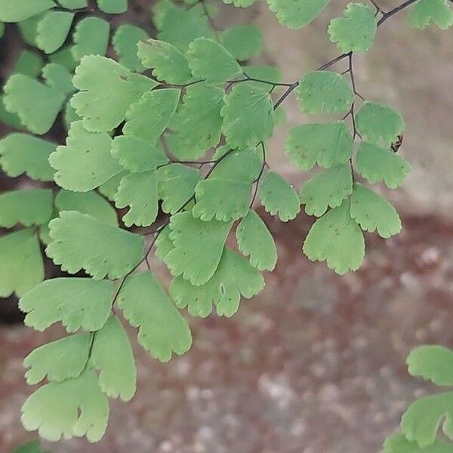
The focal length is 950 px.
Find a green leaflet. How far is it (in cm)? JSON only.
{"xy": [92, 246], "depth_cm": 16.3}
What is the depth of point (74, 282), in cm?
16.3
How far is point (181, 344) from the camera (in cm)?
16.8
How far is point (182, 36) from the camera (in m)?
0.20
